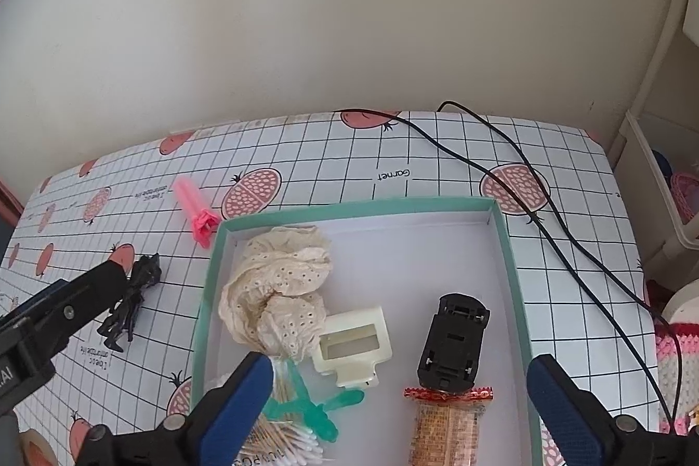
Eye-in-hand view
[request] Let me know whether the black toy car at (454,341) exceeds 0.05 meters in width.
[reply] No.
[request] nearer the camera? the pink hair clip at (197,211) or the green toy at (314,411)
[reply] The green toy is in front.
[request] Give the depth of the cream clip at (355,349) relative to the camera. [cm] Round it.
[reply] Its depth is about 19 centimeters.
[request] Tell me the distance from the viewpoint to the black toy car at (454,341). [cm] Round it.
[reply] It's 19 centimeters away.
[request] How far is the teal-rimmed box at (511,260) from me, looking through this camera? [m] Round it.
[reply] I'd estimate 0.21 meters.
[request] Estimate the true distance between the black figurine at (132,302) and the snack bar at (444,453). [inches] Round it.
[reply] Straight line: 12 inches.
